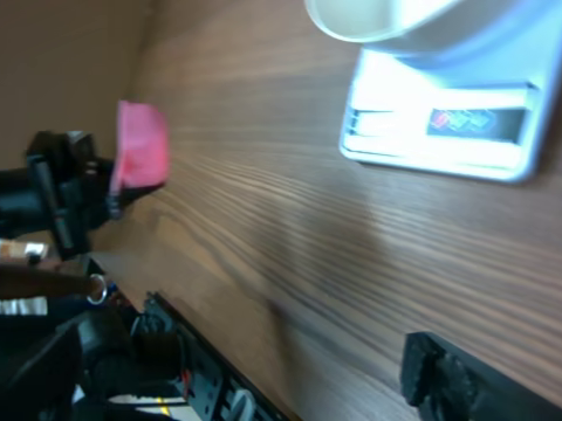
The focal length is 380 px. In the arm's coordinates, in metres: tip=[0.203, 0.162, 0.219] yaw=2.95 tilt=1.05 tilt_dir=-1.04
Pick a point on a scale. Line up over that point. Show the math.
Scale: at (447, 112)
Where the gripper would land: (520, 332)
Error right in the image ≈ -0.015 m
Error up in the image ≈ 0.155 m
Image right, in the arm's axes = (cos(yaw), sin(yaw)) = (cos(2.95), sin(2.95)) = (-0.982, 0.190)
Image up, in the arm's axes = (-sin(yaw), cos(yaw)) = (-0.190, -0.982)
Move = error right × image right + error up × image up = -0.015 × (-0.982, 0.190) + 0.155 × (-0.190, -0.982) = (-0.015, -0.155) m
Target = tip + move = (0.203, 0.162) + (-0.015, -0.155) = (0.188, 0.007) m
Length of the move = √((-0.015)² + (-0.155)²) = 0.156 m
Lined up before moving (within 0.02 m)? 0.156 ≥ 0.02, so no
